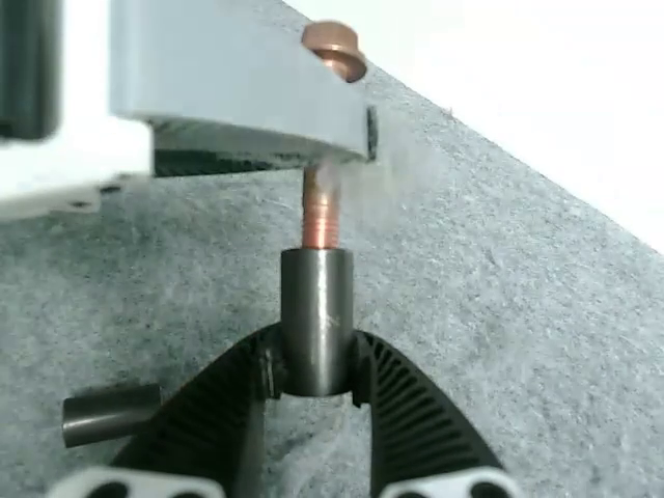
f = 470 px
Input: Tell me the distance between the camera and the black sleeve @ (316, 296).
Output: 0.112m.
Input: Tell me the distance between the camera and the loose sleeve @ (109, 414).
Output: 0.171m.
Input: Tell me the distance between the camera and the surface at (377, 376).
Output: 0.107m.
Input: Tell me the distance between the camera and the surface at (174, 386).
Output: 0.198m.
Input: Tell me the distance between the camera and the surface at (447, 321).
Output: 0.272m.
